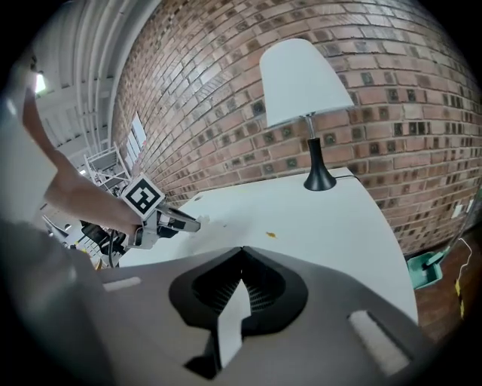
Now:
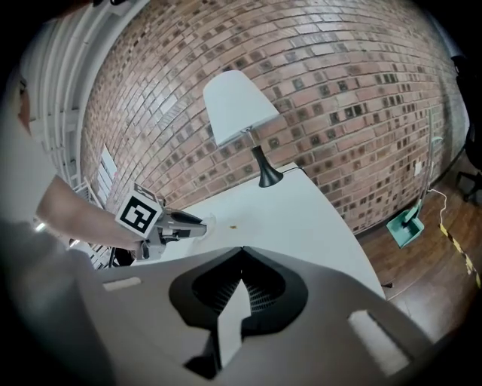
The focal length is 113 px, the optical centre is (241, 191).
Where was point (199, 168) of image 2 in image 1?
[235, 150]
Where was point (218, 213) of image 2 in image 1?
[249, 207]
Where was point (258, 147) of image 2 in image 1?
[317, 140]
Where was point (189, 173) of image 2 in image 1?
[222, 154]
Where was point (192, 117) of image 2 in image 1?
[236, 90]
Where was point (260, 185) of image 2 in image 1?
[307, 186]
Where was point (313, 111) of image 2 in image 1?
[379, 115]
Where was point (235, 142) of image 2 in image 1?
[283, 128]
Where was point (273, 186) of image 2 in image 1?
[323, 191]
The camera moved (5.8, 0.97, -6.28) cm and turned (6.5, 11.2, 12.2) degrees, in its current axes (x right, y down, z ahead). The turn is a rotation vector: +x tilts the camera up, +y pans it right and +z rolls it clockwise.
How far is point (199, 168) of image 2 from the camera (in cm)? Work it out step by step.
Same point in image 1: (235, 150)
Lens distortion: small
With the camera's turn undone = (235, 150) rotated by (-6.5, -11.2, -12.2) degrees = (206, 167)
Shift in x = 206 − 199 = 7 px, too small to triangulate
Estimated depth ≈ 56.4 cm
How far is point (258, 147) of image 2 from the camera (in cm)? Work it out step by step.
Same point in image 1: (317, 140)
Lens distortion: too large to triangulate
Estimated depth ≈ 35.7 cm
